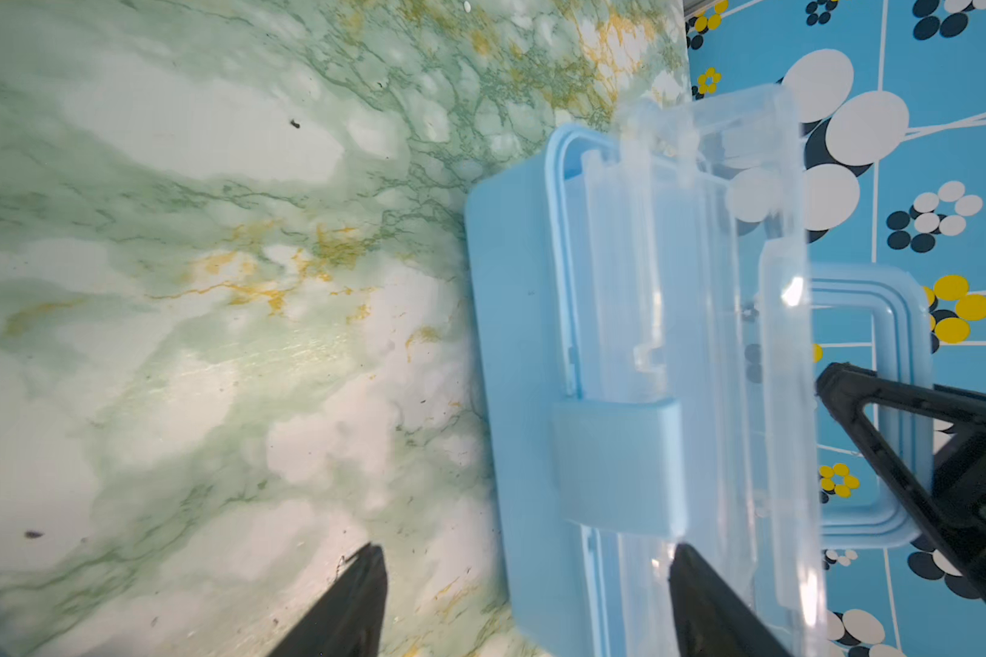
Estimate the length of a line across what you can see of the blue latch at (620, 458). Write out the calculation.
Physical span: about 5.0 cm
Edge pixels: (620, 403), (620, 533)
Span in pixels = 533 - 403 = 130 px
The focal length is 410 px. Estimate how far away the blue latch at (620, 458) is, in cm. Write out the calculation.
Distance = focal length * physical span / span in pixels = 410 * 5.0 / 130 = 15.8 cm
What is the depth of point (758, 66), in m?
0.545
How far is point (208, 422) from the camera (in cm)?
14.7
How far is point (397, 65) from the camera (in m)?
0.209
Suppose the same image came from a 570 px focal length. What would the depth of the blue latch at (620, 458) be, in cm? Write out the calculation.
Distance = focal length * physical span / span in pixels = 570 * 5.0 / 130 = 21.9 cm
